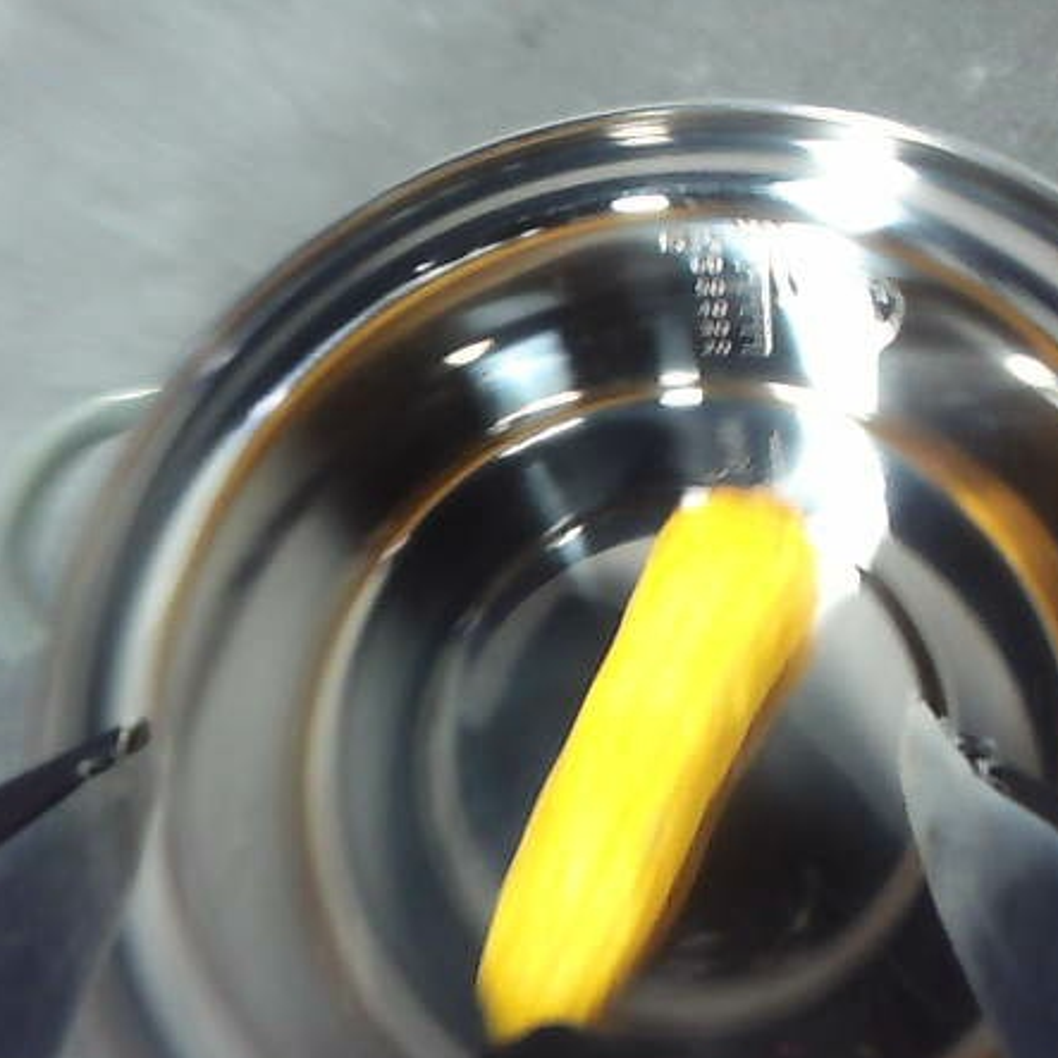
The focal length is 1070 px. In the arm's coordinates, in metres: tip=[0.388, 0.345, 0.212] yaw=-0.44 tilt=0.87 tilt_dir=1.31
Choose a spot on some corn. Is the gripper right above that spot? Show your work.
Corn: pixel (715, 629)
Where the gripper would land: (631, 889)
Offset right in the picture: about 0.021 m
Offset up in the picture: about 0.052 m
Picture right, in the arm's axes = (cos(yaw), sin(yaw)) = (cos(-0.44), sin(-0.44)) = (0.905, -0.426)
Picture up, in the arm's axes = (-sin(yaw), cos(yaw)) = (0.426, 0.905)
Move = offset right * picture right + offset up * picture up = 0.021 * (0.905, -0.426) + 0.052 * (0.426, 0.905) = (0.041, 0.038) m
New position = tip + move = (0.388, 0.345) + (0.041, 0.038) = (0.429, 0.383) m
Length of the move = sqrt(0.041^2 + 0.038^2) = 0.056 m
Lined up (within 0.02 m)? 0.056 >= 0.02, so no
